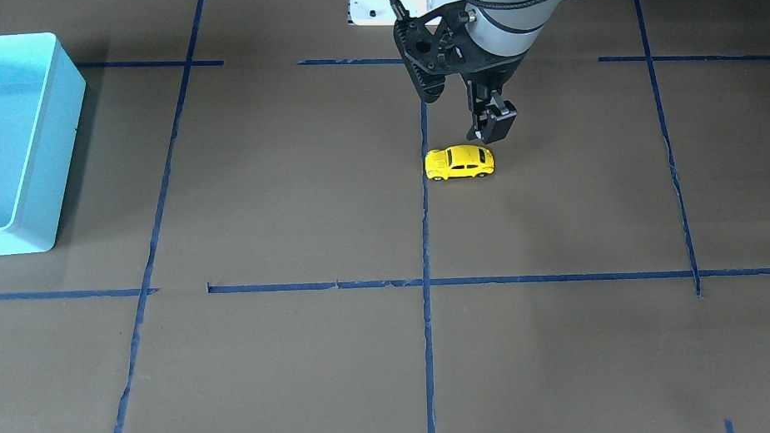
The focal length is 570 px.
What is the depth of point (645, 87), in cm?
100.1
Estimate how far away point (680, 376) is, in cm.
79.3
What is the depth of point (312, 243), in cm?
85.0
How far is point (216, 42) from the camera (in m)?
0.993
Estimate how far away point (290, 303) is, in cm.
81.4
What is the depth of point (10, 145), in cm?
88.9
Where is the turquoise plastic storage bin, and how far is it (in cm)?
(6, 109), 91.8 cm
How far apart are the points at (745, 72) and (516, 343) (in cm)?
64.1
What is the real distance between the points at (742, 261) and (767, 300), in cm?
6.6
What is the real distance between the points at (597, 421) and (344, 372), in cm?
34.6
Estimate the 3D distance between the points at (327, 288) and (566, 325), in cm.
34.5
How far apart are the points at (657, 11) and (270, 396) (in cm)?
92.3
